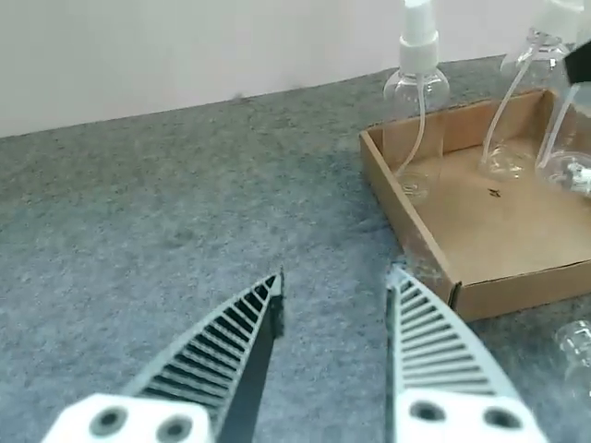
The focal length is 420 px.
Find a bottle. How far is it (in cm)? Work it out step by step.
Pixel: (417, 89)
Endpoints: (386, 101), (447, 102)
Size in the image = √((447 − 386)² + (102 − 101)²) = 61 px
True size ≈ 3.9 cm
Distance = focal length × true size ÷ size in the image = 420 × 3.9 ÷ 61 = 26.9 cm
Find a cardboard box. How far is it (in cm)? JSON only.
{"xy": [497, 248], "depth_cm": 27.2}
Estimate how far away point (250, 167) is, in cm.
36.9
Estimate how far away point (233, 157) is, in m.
0.384
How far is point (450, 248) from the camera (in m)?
0.277
